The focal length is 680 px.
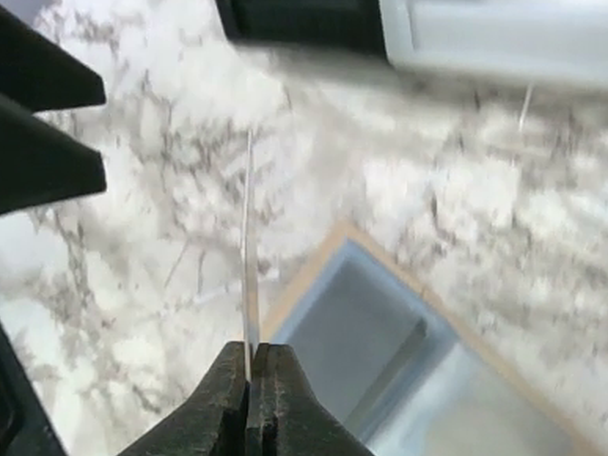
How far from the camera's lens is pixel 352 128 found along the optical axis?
349mm

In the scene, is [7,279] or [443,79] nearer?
[443,79]

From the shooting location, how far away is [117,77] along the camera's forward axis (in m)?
0.525

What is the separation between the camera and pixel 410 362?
0.908 feet

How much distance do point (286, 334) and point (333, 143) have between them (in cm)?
10.2

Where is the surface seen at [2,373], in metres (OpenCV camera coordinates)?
(-0.218, 0.105, 0.480)

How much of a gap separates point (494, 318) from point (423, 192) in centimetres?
6.9

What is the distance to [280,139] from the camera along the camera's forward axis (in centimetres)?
38.0

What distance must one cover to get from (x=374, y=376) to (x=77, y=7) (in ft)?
1.576

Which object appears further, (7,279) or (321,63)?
(7,279)

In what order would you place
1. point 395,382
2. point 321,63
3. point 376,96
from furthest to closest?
point 321,63
point 376,96
point 395,382

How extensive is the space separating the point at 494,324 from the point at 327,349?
0.074m

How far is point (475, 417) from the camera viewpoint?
0.255m

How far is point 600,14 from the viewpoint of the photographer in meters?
0.230

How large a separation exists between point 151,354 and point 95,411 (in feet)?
0.187

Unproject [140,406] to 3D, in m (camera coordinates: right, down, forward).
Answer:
(-0.093, 0.101, 0.378)

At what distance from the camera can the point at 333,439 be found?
8.9 cm

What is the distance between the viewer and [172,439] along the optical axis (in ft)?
0.290

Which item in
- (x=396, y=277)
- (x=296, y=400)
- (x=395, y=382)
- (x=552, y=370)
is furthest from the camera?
(x=396, y=277)

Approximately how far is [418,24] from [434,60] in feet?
0.053

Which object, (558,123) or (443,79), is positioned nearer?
(558,123)

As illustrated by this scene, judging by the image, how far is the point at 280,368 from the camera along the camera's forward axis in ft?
0.403

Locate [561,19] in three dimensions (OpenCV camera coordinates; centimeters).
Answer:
(8.9, -7.2, 24.1)
